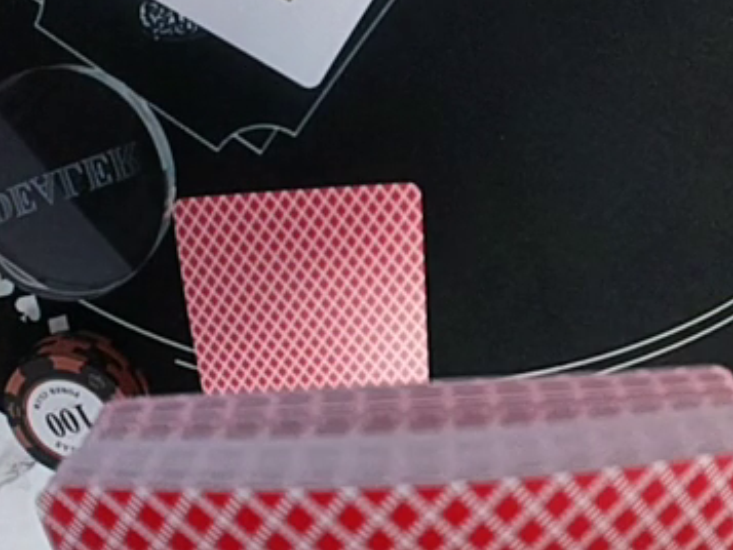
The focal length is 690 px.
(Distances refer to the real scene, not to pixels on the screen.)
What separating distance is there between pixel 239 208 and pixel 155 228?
22mm

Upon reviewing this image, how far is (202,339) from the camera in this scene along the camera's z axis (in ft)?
0.605

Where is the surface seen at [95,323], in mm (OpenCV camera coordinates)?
(-76, 14, 183)

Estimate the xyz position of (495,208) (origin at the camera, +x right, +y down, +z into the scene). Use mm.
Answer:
(33, -17, 173)

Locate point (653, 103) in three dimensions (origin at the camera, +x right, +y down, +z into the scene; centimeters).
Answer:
(7.3, -4.4, 16.3)

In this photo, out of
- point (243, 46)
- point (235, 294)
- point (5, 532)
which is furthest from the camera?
point (5, 532)

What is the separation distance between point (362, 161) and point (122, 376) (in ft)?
0.279

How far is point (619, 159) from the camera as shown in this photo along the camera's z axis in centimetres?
16.9

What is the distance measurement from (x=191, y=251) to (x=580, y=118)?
0.343ft

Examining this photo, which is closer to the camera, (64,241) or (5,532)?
(64,241)

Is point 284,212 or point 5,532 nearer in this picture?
point 284,212

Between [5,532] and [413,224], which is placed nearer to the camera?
[413,224]

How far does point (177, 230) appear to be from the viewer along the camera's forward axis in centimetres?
17.4

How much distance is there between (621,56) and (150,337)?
14.5cm

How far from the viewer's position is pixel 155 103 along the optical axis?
0.163 metres

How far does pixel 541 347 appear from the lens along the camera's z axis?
18.8cm

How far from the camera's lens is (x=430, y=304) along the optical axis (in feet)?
0.599

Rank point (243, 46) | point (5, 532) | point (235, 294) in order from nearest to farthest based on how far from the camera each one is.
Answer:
point (243, 46), point (235, 294), point (5, 532)

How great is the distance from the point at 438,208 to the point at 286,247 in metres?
0.040

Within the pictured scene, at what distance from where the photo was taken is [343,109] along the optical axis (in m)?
0.164

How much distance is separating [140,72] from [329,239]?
63 millimetres

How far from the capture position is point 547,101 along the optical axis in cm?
16.4

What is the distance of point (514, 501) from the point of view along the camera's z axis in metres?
0.049
